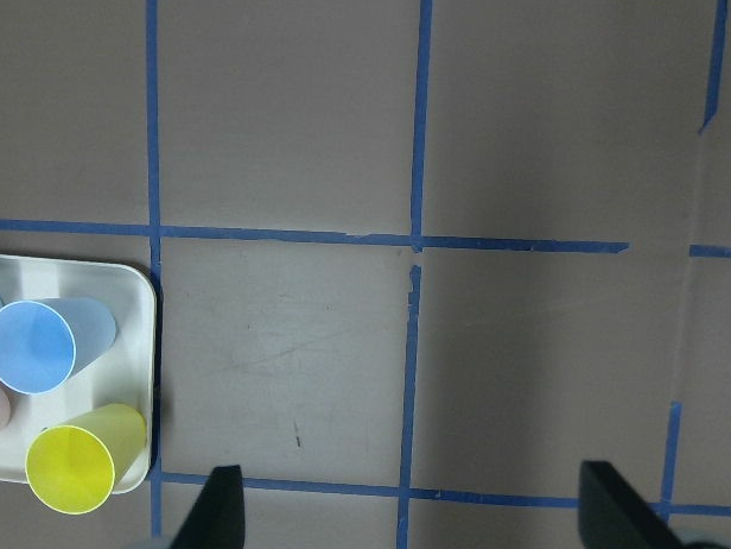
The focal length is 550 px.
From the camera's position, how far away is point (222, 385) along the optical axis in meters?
0.52

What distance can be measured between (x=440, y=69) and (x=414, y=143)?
0.215 feet

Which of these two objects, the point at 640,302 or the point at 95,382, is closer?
the point at 640,302

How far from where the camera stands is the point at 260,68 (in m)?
0.48

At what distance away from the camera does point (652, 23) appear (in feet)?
1.51

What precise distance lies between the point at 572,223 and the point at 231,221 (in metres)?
0.30

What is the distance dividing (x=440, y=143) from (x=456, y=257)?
0.332ft

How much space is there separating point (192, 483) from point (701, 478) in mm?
478

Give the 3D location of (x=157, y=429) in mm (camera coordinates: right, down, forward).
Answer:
(-200, 149, 528)

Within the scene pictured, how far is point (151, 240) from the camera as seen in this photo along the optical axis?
0.51 m

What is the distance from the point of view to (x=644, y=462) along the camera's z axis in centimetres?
50.4

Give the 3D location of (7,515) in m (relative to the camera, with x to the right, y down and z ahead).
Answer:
(-0.358, 0.241, 0.547)

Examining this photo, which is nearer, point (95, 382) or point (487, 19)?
point (487, 19)

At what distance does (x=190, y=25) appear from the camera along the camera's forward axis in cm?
48.4

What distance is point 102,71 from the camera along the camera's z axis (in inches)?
19.40

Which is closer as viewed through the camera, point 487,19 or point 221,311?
point 487,19

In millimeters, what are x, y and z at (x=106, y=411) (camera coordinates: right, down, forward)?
(-234, 124, 496)

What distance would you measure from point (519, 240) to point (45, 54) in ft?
1.50

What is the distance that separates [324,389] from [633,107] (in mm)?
368

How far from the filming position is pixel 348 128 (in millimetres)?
486

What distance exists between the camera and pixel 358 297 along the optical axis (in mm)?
503
